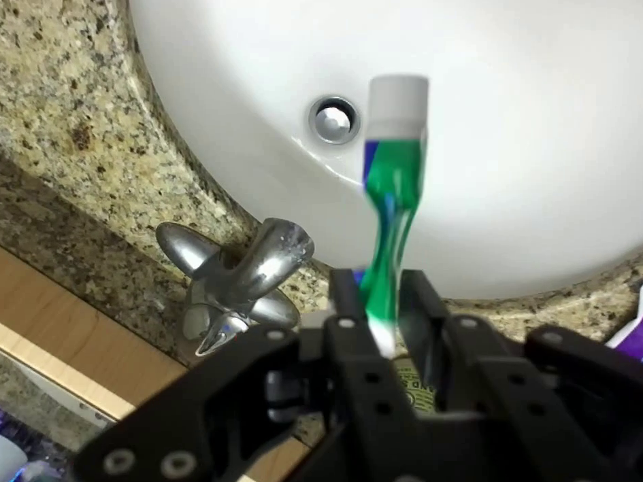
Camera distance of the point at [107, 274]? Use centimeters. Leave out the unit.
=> 44.8
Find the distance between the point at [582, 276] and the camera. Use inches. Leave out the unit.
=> 15.3
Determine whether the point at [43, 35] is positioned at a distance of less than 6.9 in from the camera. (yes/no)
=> No.
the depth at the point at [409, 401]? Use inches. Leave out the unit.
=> 3.6
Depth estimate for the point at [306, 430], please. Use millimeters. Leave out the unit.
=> 495
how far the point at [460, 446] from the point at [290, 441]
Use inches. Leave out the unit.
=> 16.9
